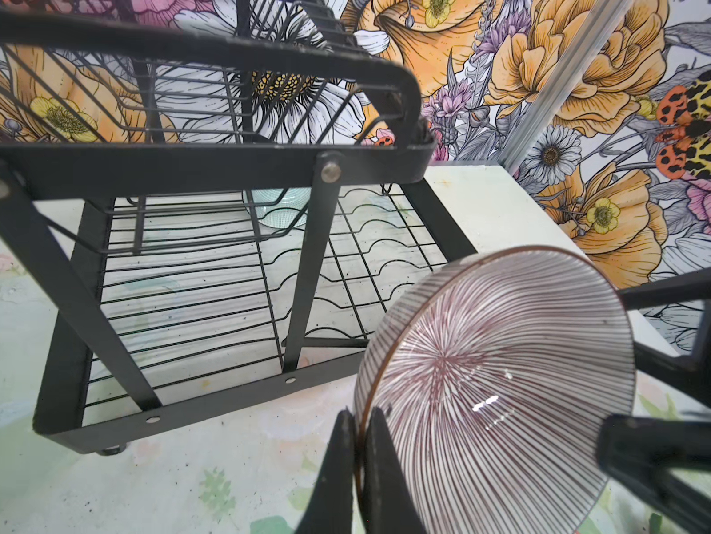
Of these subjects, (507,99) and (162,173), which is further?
(507,99)

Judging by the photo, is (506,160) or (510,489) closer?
(510,489)

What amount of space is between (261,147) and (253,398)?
0.216 m

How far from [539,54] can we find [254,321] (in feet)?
2.247

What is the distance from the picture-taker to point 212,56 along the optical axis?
7.9 cm

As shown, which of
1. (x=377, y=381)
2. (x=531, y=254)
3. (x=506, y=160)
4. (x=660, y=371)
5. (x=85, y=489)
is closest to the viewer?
(x=377, y=381)

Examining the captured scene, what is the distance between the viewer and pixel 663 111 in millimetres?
483

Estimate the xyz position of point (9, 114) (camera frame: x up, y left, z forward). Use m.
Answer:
(0.176, 0.426, 0.371)

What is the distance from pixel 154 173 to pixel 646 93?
0.741m

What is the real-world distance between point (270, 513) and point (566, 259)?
10.60 inches

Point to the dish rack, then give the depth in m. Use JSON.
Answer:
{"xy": [176, 157], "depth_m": 0.095}

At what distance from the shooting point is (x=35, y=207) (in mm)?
88

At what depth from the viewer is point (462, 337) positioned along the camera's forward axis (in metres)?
0.140

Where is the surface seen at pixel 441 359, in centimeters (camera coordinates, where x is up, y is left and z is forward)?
(-4.0, -4.1, 14.1)

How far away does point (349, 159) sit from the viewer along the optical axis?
0.117 meters

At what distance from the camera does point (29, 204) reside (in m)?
0.087

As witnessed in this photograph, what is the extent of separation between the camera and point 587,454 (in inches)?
4.98

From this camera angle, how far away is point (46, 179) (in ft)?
0.284
